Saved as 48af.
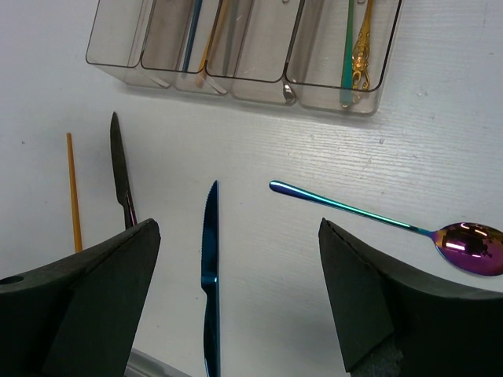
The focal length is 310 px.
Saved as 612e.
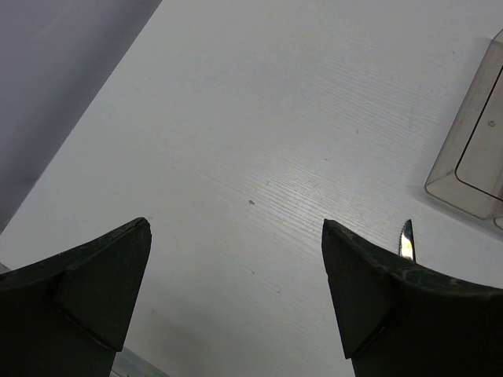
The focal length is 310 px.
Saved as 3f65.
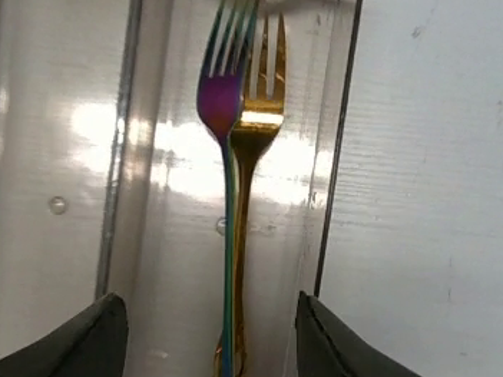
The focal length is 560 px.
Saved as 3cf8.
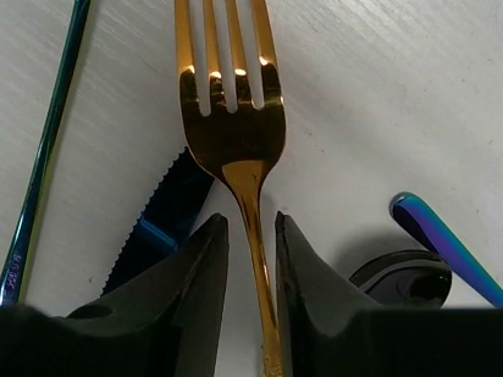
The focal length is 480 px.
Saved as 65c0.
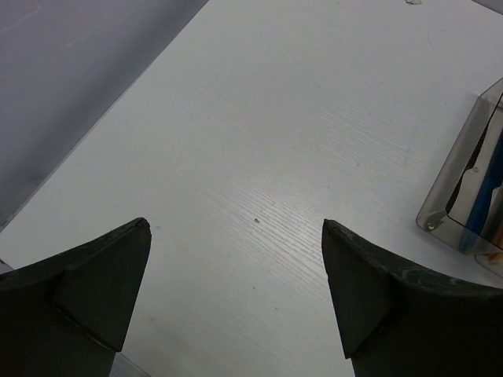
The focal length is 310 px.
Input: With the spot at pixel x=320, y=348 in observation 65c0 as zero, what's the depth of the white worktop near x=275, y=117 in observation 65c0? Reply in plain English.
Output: The gap is 82 mm.
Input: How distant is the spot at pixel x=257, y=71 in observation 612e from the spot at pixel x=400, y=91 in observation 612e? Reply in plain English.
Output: approx 181 mm
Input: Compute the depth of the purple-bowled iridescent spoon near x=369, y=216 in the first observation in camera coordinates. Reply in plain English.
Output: The purple-bowled iridescent spoon near x=369, y=216 in the first observation sits about 284 mm away.
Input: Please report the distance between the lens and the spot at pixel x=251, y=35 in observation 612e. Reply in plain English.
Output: I'd estimate 413 mm.
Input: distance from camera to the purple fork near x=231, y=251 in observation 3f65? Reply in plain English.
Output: Roughly 250 mm.
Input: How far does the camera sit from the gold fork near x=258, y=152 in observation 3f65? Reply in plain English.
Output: It's 246 mm away.
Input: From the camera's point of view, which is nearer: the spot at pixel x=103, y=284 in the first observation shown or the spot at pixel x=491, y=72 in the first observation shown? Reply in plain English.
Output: Going with the spot at pixel x=103, y=284 in the first observation shown.
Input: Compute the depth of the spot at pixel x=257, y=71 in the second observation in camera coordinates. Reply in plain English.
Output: Maybe 400 mm.
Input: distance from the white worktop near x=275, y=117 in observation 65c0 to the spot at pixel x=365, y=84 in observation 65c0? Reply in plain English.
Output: About 143 mm, straight-line.
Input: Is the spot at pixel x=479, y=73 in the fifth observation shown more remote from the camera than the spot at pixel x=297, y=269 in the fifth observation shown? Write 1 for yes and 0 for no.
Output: 1
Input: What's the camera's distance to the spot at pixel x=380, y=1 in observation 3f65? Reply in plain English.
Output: 267 mm or so.
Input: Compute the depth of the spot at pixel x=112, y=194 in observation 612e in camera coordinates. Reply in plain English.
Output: That's 378 mm.
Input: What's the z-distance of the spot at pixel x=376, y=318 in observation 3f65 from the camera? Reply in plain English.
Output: It's about 260 mm away.
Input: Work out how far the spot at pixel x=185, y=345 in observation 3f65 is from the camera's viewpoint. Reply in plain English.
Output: About 258 mm from the camera.
